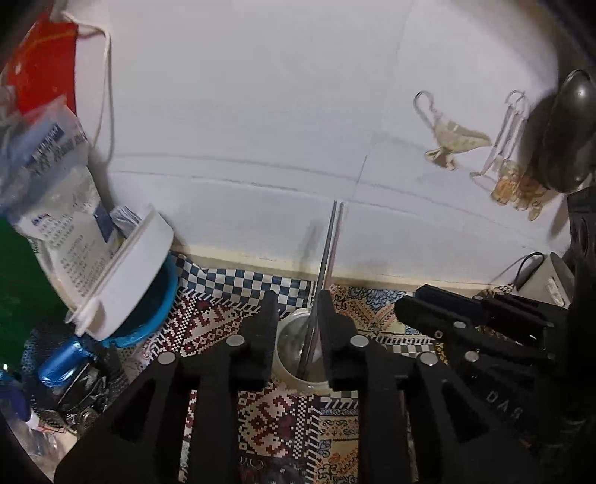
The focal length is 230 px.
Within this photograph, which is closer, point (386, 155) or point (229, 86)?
point (229, 86)

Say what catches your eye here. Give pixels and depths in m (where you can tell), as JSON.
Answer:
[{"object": "printed bag", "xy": [63, 179]}, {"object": "white tub", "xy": [127, 276], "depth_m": 0.165}, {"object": "lamp-shaped ornament", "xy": [455, 138], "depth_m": 0.210}, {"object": "patterned cloth", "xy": [276, 421], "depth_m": 0.218}, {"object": "blue bowl", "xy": [164, 298], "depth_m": 0.257}, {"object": "white wall", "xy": [261, 112], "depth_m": 0.212}]

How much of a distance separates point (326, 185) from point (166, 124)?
0.212m

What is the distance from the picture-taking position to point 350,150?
23.8 centimetres

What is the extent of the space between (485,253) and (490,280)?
4.88 inches

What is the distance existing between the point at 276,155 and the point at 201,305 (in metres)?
0.244

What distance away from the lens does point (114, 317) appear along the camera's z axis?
0.155 meters

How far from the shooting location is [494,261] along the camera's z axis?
35.0cm

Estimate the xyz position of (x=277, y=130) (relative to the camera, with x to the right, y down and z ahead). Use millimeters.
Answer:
(-22, -118, 227)

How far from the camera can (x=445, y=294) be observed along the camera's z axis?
0.435ft

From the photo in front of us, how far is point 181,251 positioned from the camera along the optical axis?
34.2 centimetres

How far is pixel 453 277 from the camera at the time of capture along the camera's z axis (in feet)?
1.256

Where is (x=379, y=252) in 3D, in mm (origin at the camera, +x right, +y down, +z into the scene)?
(126, 20, 342)

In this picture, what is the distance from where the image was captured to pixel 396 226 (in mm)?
307

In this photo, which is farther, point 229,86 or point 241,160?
point 241,160

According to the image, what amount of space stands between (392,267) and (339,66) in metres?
0.313

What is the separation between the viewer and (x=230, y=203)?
0.961 ft
